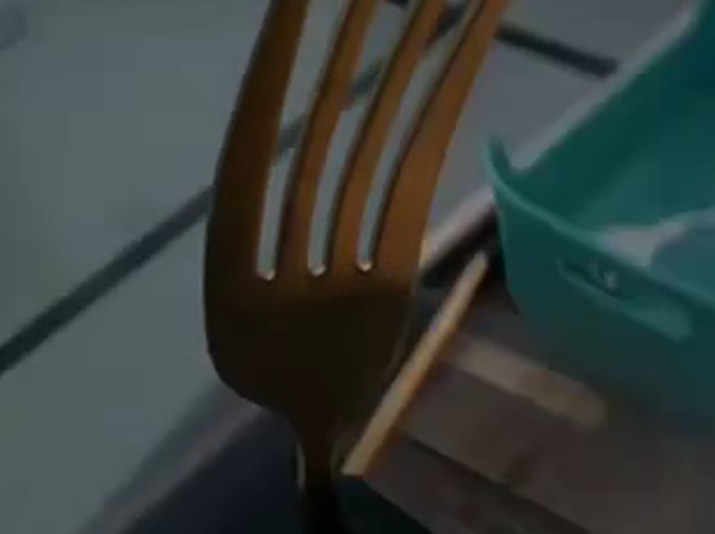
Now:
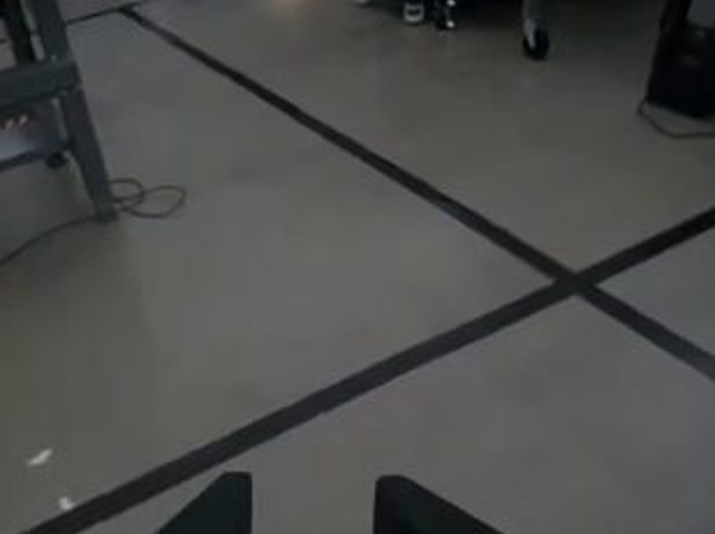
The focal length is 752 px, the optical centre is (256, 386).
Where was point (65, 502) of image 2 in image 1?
out of view
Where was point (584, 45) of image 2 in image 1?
out of view
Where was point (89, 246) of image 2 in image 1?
out of view
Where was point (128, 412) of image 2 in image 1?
[12, 255]
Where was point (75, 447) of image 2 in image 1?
out of view
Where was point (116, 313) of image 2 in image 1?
out of view
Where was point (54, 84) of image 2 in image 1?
out of view
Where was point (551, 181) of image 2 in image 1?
out of view
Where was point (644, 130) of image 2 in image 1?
out of view
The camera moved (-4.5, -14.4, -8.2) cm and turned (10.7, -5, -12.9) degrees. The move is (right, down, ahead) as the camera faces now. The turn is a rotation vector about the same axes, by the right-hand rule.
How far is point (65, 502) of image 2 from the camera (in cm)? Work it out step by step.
In image 1: out of view, so can't triangulate
Depth ≈ 168.9 cm
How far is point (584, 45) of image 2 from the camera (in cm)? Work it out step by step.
In image 1: out of view, so can't triangulate
Depth ≈ 328.4 cm
